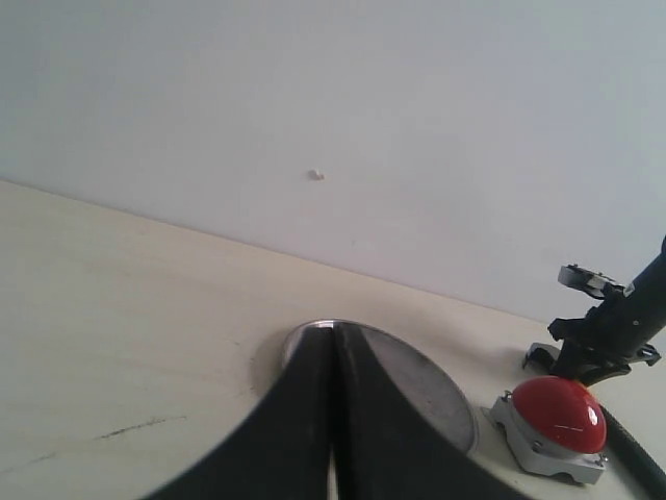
Q1. What is the depth value of the point at (74, 403)?
A1. 14.5 inches

Q2. If I'm looking through this camera, how far away is the point at (526, 127)?
A2. 27.7 inches

Q3. Give me the direct distance from the point at (526, 127) to the point at (32, 328).
A3. 24.4 inches

Q4. How far do you reckon the point at (74, 274) is from the point at (364, 168)?
A4. 14.6 inches

